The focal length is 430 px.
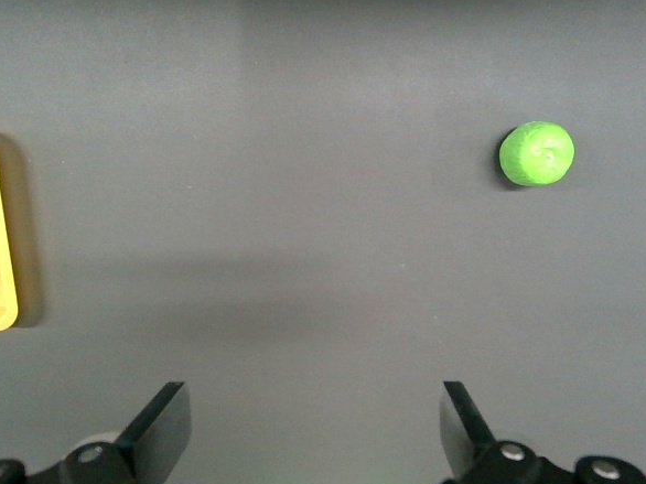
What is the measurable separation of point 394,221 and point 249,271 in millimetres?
201

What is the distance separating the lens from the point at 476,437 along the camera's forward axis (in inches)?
4.41

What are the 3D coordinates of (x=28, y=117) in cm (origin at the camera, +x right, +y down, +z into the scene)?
(-36.7, -15.5, 53.8)

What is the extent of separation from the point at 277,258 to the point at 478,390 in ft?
1.12

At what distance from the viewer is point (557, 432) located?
0.60 metres

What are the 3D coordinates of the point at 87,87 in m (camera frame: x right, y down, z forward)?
(-0.287, -0.188, 0.526)

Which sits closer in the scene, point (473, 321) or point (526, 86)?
point (526, 86)

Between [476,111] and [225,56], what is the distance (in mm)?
308

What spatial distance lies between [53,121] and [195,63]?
0.642 ft

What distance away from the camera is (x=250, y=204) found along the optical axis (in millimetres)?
549

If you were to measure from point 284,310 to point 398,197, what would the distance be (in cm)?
21.3

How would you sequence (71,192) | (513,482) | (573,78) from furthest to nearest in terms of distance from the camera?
(71,192) > (573,78) > (513,482)

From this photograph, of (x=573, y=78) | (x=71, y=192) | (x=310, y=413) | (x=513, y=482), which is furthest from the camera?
(x=310, y=413)

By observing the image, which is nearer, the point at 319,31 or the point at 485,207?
the point at 319,31

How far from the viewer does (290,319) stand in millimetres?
583

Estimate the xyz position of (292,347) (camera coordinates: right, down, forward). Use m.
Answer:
(-0.042, 0.147, 0.592)

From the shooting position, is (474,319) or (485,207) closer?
(485,207)

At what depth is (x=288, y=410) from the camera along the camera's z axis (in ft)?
2.02

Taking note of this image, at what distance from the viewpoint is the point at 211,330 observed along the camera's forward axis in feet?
1.94

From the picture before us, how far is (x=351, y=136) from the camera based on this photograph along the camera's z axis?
1.717 feet

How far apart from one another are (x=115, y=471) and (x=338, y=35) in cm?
50.1

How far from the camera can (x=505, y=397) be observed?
0.59 meters

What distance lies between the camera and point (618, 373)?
579mm
